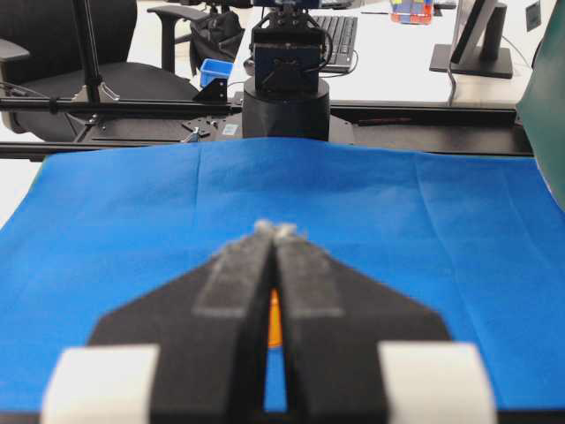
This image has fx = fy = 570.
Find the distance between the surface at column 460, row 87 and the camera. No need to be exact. 110 cm
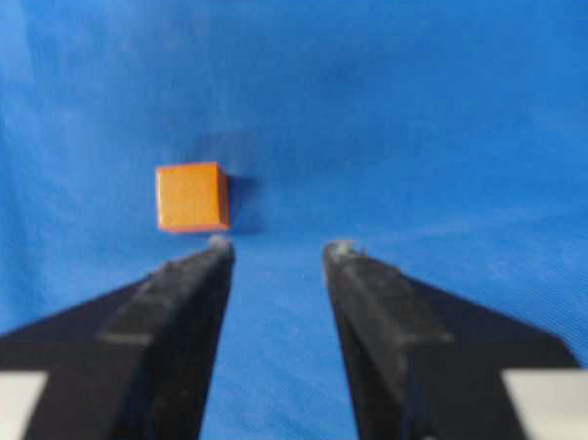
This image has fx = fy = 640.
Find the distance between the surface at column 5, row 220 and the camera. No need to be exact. 28 cm
